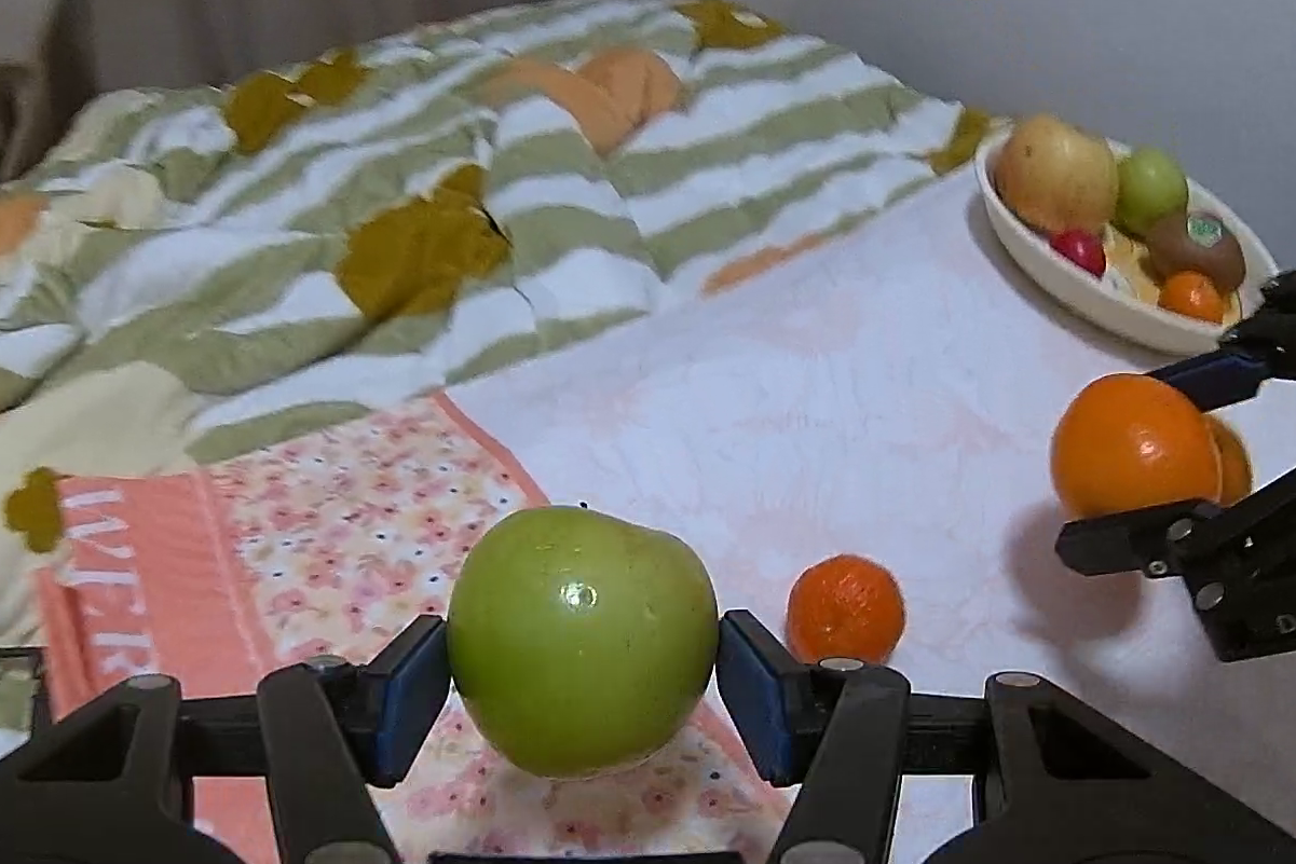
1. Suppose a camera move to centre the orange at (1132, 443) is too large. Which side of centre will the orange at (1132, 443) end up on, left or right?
left
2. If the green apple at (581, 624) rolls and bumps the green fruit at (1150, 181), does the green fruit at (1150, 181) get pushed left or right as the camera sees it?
right
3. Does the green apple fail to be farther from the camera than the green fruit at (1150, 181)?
yes
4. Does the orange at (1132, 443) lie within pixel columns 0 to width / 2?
no
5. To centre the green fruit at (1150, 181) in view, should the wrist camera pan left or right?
right
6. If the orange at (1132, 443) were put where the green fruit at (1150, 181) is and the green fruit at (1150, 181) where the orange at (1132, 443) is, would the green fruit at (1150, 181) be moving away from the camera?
no
